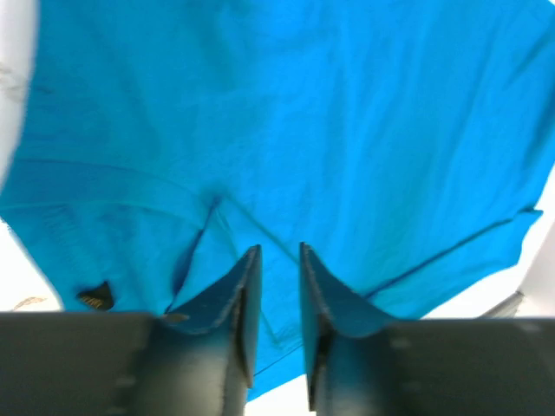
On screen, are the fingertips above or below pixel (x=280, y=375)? Above.
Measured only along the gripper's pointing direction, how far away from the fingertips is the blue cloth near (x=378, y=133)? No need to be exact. ~5 inches.
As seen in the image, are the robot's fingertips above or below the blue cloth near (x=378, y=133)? Below.
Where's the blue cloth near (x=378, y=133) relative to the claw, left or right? Right.
